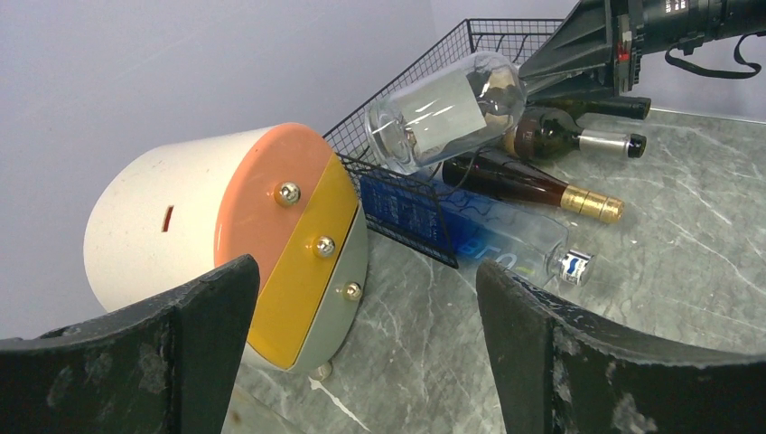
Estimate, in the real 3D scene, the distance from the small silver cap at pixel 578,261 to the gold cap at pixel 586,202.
~4.2 inches.
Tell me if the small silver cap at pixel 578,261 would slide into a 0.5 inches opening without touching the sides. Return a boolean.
False
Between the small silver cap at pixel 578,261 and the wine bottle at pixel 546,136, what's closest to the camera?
The small silver cap.
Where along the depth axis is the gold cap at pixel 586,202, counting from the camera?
~17.7 inches.
